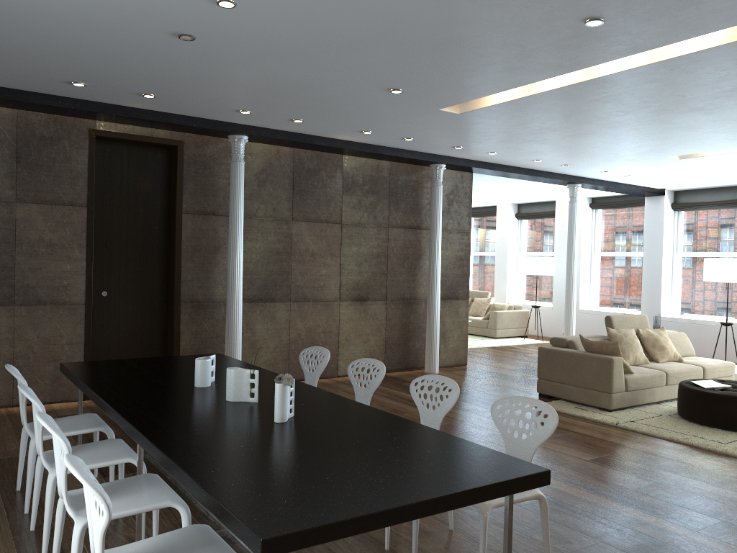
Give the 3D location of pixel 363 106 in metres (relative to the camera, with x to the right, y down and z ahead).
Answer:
(-0.04, -1.62, 6.11)

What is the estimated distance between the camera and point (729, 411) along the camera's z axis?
19.6ft

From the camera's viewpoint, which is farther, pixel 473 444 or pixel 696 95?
pixel 696 95

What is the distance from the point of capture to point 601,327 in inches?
503

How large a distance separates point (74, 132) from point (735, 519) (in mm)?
6521

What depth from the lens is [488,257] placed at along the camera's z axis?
15857 millimetres

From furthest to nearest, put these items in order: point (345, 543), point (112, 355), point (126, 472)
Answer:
point (112, 355) → point (126, 472) → point (345, 543)

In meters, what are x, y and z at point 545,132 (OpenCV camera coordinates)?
(1.96, -1.59, 7.06)

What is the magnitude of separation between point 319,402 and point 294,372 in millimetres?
4562

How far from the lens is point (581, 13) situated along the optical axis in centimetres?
374

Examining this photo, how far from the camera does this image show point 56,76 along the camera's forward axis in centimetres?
536

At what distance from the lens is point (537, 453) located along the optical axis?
16.9 feet

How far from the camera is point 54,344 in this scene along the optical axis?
253 inches

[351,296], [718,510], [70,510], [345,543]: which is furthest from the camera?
[351,296]

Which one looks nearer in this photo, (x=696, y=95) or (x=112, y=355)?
(x=696, y=95)

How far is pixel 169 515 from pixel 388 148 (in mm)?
5548

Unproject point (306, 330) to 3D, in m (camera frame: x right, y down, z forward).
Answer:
(-0.79, 0.68, 8.05)

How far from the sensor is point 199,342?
7276 mm

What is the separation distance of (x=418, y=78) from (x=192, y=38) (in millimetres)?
1785

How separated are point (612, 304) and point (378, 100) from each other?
887cm

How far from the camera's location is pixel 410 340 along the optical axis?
9.00 meters

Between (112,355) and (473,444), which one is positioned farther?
(112,355)

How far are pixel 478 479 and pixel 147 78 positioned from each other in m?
4.47
